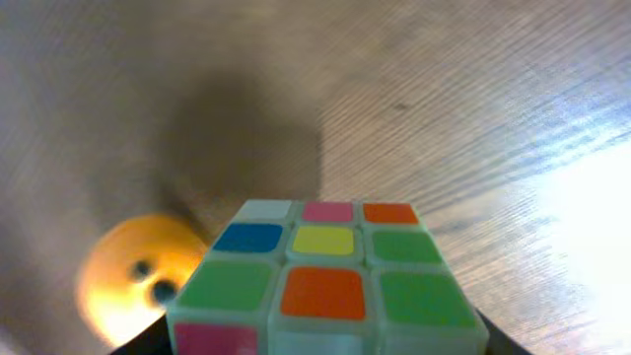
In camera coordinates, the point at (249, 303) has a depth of 0.06 metres.
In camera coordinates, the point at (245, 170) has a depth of 0.17 metres.
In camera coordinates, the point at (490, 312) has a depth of 0.17 metres.
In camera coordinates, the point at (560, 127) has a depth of 0.13 metres.
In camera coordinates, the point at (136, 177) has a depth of 0.19 metres.
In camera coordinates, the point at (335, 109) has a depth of 0.15 metres.
